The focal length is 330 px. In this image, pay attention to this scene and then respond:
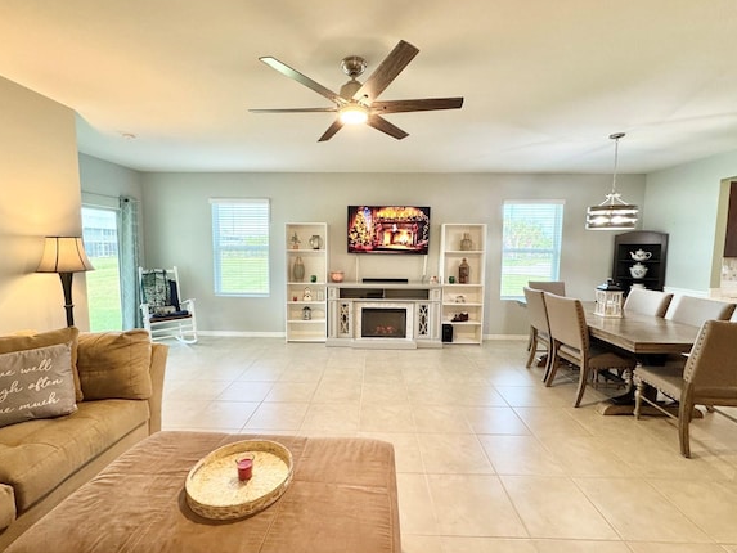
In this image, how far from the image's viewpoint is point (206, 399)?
120 inches

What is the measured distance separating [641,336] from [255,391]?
3.31m

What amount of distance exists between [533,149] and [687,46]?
6.29 feet

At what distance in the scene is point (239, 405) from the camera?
2946mm

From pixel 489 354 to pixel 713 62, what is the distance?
343 centimetres

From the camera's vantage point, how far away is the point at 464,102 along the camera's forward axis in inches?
99.1

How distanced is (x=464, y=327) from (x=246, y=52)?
4.38m

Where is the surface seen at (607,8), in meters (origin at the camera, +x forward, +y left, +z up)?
(1.56, -1.11, 1.25)

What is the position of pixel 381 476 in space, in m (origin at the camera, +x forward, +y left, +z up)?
(1.35, -0.05, -0.81)

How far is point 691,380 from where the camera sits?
220 centimetres

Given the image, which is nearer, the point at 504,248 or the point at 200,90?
the point at 200,90

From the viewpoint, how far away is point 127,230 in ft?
14.9

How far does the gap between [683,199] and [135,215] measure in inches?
289

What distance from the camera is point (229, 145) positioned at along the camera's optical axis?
3.63m

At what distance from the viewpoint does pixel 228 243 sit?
5103 mm

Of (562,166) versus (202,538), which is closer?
(202,538)

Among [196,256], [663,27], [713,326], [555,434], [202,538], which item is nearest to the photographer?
[202,538]

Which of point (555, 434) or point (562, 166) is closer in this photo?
point (555, 434)

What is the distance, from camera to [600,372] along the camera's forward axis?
3.74m

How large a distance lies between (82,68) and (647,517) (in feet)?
13.7

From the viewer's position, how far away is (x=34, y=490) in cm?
139

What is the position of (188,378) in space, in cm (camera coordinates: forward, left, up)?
(353, 192, -109)

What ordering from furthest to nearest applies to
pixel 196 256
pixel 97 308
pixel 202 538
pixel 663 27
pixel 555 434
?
pixel 196 256 → pixel 97 308 → pixel 555 434 → pixel 663 27 → pixel 202 538
